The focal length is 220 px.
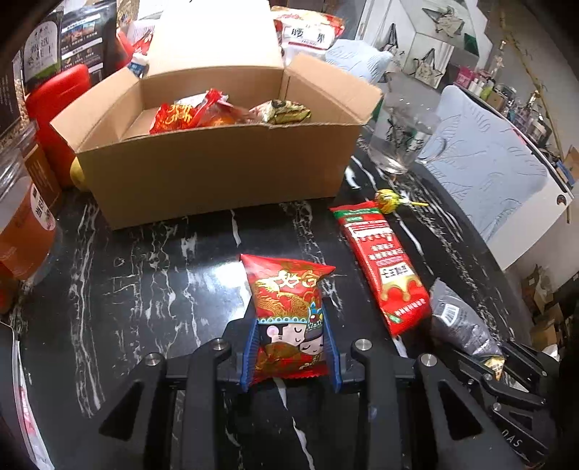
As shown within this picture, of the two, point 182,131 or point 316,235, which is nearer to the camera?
point 182,131

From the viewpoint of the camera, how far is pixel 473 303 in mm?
180

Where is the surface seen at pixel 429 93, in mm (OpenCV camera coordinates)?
(1323, -1423, 1415)

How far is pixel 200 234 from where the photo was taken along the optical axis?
17.5 centimetres

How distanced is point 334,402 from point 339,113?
0.817 ft

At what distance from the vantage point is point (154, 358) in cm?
6.6

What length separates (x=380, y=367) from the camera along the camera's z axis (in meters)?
0.06

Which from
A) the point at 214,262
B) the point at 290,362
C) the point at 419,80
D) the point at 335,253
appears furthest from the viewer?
the point at 419,80

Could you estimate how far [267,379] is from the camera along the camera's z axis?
0.396 ft

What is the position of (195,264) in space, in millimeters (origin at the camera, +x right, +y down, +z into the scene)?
(-71, 15, 159)

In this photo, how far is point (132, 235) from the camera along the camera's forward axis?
0.16 metres

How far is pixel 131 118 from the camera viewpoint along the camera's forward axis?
0.656 ft

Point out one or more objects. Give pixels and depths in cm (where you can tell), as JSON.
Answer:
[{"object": "red container", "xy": [58, 98]}, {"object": "green lollipop", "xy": [387, 197], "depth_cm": 21.5}, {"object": "long red packet", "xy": [384, 260], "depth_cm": 17.8}, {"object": "small red snack packet", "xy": [286, 300], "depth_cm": 9.9}, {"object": "open cardboard box", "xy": [217, 170], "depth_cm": 15.2}]

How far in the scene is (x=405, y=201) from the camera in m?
0.23

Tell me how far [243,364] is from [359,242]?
0.14 metres

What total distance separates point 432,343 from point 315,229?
149mm

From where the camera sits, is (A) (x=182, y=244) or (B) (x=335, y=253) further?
(B) (x=335, y=253)

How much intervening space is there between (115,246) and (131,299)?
0.186ft
